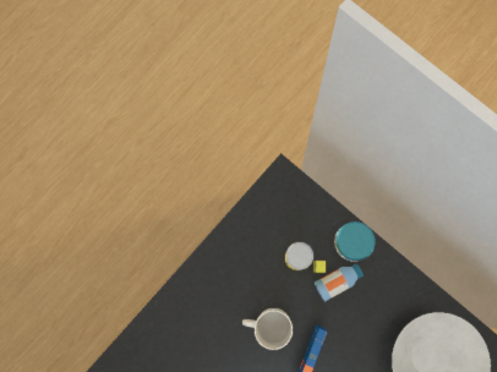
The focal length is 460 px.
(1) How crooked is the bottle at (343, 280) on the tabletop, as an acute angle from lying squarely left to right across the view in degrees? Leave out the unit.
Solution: 28
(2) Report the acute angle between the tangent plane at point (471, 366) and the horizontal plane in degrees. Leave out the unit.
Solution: 46
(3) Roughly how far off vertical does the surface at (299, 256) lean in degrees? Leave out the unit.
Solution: 90
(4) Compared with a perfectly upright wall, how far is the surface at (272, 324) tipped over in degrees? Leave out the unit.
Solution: 90
